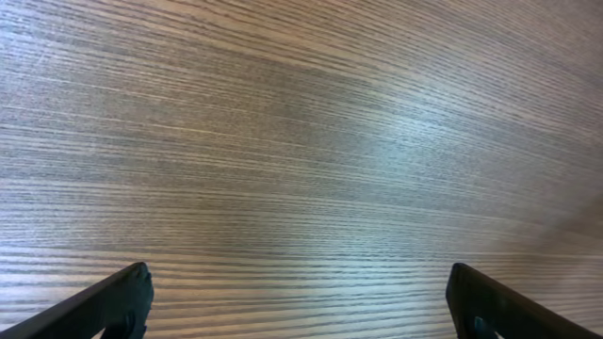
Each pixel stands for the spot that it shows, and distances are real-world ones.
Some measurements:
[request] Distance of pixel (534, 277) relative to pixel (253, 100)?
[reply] approximately 349 mm
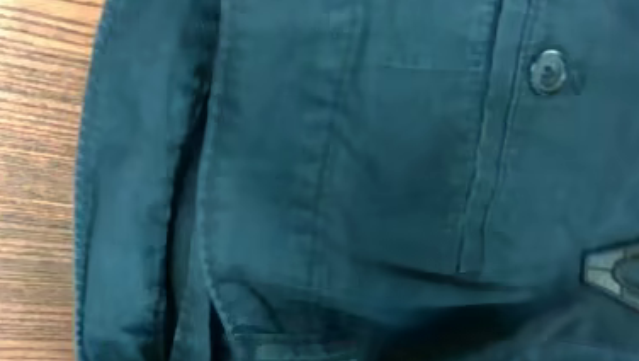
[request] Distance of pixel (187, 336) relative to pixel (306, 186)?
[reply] approximately 65 mm
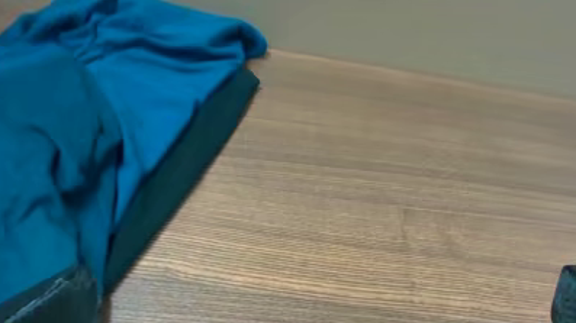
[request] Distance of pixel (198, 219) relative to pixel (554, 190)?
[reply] approximately 333 mm
